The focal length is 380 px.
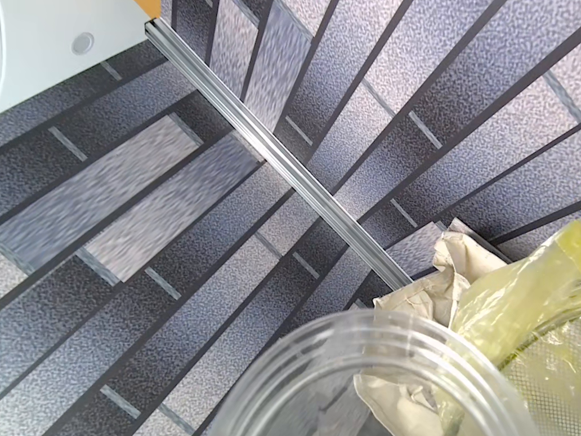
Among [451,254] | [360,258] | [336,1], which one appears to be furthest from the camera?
[360,258]

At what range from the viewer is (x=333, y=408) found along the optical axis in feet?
0.282

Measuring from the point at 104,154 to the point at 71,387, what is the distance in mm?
372

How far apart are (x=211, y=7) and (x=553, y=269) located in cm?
72.5

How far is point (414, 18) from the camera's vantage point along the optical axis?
501mm

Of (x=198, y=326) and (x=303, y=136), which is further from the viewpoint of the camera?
(x=303, y=136)

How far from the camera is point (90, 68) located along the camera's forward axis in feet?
2.679

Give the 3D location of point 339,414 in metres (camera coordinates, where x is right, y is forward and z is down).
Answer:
(0.012, 0.087, 0.044)

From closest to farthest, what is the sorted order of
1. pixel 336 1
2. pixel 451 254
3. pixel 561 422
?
pixel 561 422 → pixel 451 254 → pixel 336 1

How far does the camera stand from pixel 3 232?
2.244 feet

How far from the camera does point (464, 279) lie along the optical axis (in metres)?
0.506

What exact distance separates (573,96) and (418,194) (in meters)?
0.294

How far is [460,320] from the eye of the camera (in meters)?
0.250

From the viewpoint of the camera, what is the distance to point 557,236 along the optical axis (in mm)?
197

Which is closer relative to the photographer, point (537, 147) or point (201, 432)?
point (537, 147)

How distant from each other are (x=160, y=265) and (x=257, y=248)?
177 mm

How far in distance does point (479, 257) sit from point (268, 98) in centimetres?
49.8

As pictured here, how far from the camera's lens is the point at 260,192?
844 mm

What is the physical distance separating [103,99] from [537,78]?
2.403ft

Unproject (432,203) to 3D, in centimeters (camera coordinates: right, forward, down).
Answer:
(26.0, 65.5, -2.6)

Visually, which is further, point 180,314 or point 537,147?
point 180,314

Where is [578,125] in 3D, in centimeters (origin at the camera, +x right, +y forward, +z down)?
(35.5, 42.0, -10.9)

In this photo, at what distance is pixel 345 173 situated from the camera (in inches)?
30.41
